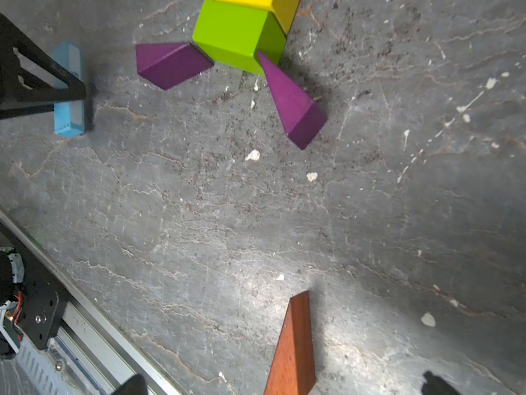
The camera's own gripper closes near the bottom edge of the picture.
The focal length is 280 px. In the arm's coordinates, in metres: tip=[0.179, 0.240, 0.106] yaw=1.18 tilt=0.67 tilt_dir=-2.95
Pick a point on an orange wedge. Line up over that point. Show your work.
Orange wedge: at (294, 349)
Where the gripper would land: (350, 324)
Error right in the picture ≈ -0.027 m
Error up in the picture ≈ -0.010 m
Picture right, in the arm's axes = (cos(yaw), sin(yaw)) = (cos(1.18), sin(1.18)) = (0.381, 0.925)
Picture up, in the arm's axes = (-sin(yaw), cos(yaw)) = (-0.925, 0.381)
Move = error right × picture right + error up × picture up = -0.027 × (0.381, 0.925) + (-0.010) × (-0.925, 0.381) = (-0.001, -0.029) m
New position = tip + move = (0.179, 0.240) + (-0.001, -0.029) = (0.178, 0.211) m
Distance to move = √((-0.001)² + (-0.029)²) = 0.029 m
Lined up before moving (within 0.02 m)? 0.029 ≥ 0.02, so no
